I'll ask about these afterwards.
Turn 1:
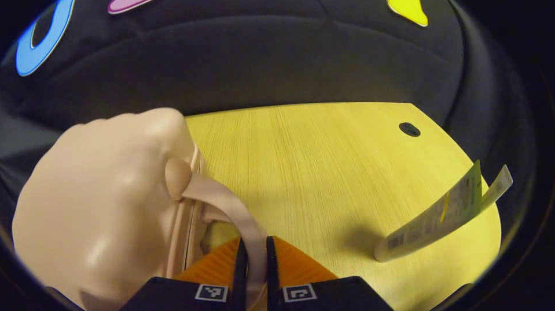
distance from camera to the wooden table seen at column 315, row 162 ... 27 cm
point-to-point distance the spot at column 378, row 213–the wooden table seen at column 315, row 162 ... 13 cm
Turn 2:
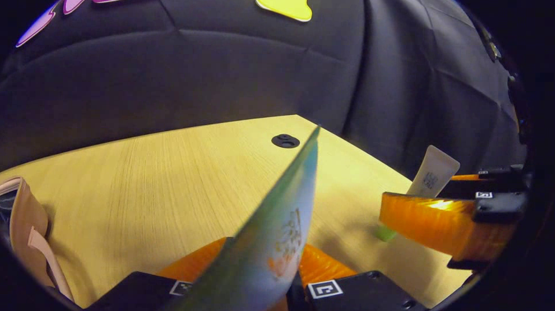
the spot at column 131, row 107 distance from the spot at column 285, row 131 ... 31 cm
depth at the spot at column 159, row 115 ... 28 cm
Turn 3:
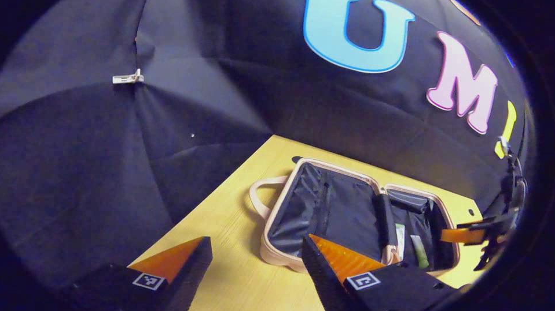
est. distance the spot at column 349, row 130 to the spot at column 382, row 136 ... 12 cm
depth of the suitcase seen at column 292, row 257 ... 25 cm
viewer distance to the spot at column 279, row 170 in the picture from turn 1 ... 26 cm
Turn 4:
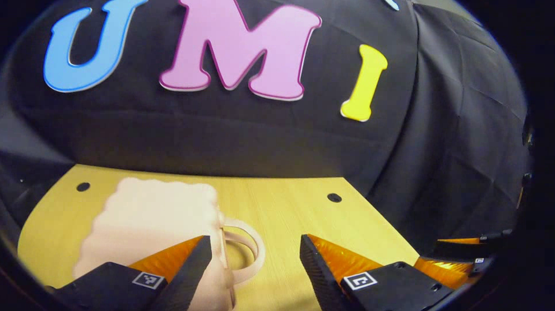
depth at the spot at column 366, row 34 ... 37 cm
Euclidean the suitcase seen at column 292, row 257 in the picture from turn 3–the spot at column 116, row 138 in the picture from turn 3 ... 54 cm
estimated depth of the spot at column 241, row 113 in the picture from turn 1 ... 38 cm
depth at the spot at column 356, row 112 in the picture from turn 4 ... 51 cm
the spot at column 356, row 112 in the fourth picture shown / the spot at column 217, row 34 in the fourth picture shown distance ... 44 cm
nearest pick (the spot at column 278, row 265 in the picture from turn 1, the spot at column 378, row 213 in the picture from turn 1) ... the spot at column 278, row 265 in the picture from turn 1
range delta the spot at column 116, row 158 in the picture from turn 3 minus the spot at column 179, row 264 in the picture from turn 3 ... 29 cm
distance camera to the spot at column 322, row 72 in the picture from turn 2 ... 43 cm
